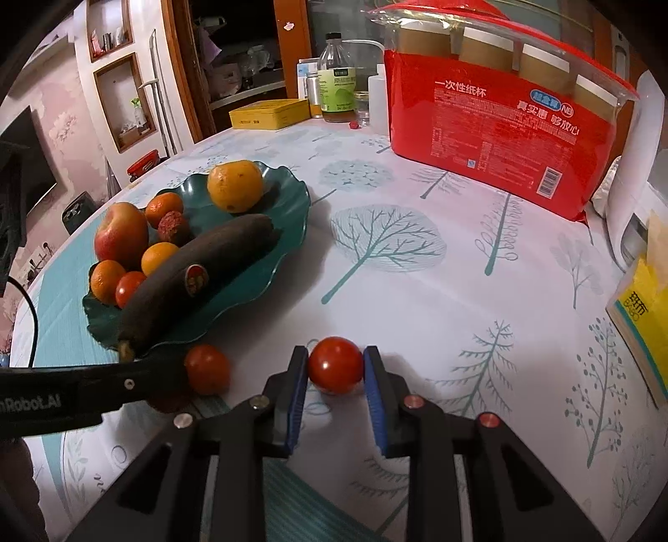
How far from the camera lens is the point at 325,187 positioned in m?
0.26

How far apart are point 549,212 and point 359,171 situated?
0.25 metres

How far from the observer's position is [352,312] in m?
0.16

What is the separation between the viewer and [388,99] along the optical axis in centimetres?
25.5

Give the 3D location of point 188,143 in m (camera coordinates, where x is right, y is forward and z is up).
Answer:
(-0.812, 1.084, 0.802)

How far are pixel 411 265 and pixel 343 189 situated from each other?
12.3cm

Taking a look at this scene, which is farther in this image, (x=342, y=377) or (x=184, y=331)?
(x=184, y=331)

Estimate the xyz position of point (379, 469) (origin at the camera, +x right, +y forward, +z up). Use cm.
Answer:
(2.2, 10.1, -9.0)

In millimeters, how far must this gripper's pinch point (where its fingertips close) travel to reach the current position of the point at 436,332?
63

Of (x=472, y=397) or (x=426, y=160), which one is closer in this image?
(x=472, y=397)

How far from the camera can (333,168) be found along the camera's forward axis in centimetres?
28.9

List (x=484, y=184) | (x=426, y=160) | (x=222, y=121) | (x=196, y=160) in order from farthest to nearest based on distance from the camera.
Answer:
(x=222, y=121) → (x=196, y=160) → (x=426, y=160) → (x=484, y=184)

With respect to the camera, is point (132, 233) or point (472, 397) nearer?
point (472, 397)

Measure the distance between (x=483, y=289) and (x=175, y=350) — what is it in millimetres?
207

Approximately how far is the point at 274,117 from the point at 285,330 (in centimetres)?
45.5

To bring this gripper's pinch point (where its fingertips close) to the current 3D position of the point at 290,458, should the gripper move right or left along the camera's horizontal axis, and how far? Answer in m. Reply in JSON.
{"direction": "left", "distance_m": 0.024}

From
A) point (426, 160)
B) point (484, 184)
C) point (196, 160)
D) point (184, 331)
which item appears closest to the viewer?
point (184, 331)

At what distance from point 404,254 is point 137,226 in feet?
0.79

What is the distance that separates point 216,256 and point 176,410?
0.10 m

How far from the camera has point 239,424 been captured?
6.6cm

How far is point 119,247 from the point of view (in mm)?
168

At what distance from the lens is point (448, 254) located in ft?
0.61

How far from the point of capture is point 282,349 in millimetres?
147

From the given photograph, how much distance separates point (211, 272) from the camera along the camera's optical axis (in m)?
0.16

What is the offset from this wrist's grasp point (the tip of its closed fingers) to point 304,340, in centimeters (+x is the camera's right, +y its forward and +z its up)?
(-1.9, 2.1, 0.5)

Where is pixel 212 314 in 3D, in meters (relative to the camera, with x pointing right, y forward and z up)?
(-0.072, 0.138, -0.016)

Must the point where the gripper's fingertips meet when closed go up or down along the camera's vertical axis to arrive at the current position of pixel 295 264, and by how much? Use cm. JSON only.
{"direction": "up", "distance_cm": 5.4}
